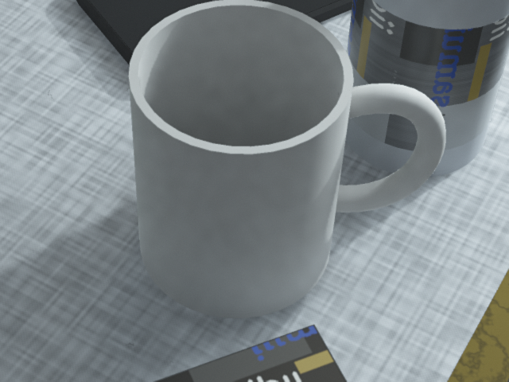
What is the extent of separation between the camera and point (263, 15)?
0.389 m

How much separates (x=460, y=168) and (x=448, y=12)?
8.7 centimetres

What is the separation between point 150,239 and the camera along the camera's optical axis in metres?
0.399

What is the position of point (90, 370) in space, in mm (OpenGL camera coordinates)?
(-56, -61, -391)

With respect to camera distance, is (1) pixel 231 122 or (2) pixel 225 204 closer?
(2) pixel 225 204

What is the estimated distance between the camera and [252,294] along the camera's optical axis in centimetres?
39.7

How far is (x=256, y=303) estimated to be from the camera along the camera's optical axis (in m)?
0.401

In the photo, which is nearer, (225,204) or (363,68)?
(225,204)

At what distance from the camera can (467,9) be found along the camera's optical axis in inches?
15.35

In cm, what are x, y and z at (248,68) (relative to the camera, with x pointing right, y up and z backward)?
(-0.2, 4.4, -40.9)

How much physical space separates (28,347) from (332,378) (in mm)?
134

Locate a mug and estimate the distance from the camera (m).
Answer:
(258,197), 0.358 m

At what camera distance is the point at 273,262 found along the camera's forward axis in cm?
38.6

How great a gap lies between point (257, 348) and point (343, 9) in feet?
0.793

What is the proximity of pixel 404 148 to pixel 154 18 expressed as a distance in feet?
0.427

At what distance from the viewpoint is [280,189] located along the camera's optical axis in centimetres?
35.8

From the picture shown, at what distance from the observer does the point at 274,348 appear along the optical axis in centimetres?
31.2

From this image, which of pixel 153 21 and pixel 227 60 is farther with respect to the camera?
pixel 153 21
